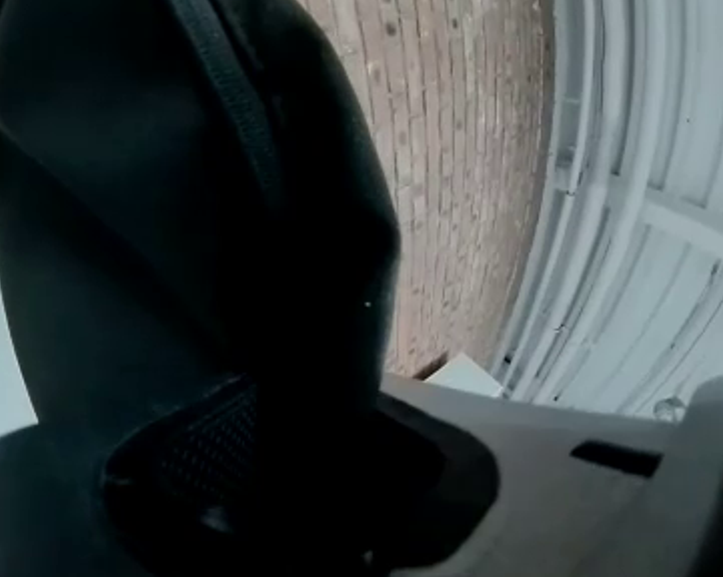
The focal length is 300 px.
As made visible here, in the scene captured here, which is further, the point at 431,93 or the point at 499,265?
the point at 499,265

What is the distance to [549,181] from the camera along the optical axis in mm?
1415

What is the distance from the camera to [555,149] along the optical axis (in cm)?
130.7

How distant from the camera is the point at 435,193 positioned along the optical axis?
0.92 meters

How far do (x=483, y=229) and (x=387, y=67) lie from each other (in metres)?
0.80

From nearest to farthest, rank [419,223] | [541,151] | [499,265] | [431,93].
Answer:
[431,93]
[419,223]
[541,151]
[499,265]

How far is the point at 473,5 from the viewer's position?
2.077 feet

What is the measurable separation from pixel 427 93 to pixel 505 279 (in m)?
1.21

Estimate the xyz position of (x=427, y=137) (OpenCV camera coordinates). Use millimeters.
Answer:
(197, -402, 774)

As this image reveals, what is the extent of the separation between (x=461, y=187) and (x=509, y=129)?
323 millimetres

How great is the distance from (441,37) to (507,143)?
53.6 centimetres

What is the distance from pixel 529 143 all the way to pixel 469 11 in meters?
0.66

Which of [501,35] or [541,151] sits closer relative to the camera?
[501,35]

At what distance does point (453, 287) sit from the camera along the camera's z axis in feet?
4.29

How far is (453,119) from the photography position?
0.80m

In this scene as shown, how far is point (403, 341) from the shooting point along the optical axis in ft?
4.24

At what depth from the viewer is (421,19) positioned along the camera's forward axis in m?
0.57

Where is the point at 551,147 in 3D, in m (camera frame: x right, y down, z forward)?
(0.948, -0.617, 1.304)

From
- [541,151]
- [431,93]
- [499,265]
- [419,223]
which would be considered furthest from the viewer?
[499,265]

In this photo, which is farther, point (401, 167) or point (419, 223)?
point (419, 223)

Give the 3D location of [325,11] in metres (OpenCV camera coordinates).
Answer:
(-0.040, -0.534, 0.435)

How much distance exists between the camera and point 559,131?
1.25m

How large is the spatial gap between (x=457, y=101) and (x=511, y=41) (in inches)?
14.47
